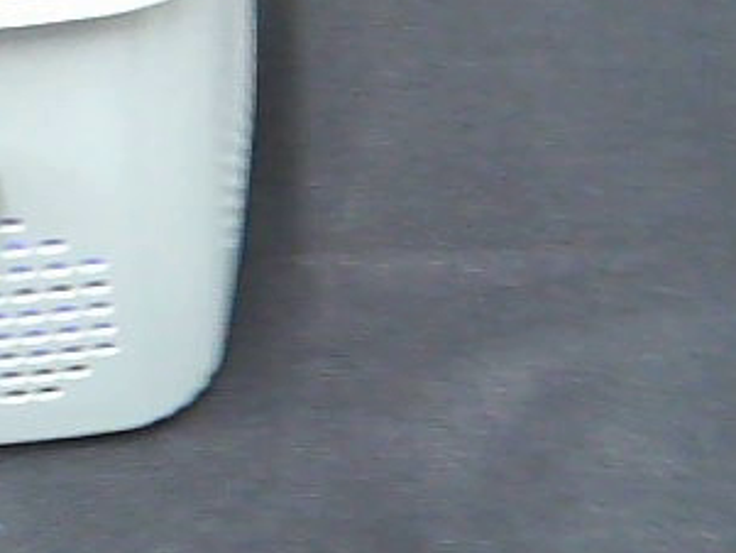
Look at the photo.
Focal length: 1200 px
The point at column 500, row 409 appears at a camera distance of 43.8 cm.
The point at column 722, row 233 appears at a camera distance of 50.4 cm.
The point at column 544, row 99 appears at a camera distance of 55.7 cm.
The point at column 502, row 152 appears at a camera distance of 53.2 cm.
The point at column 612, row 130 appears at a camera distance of 54.4 cm.
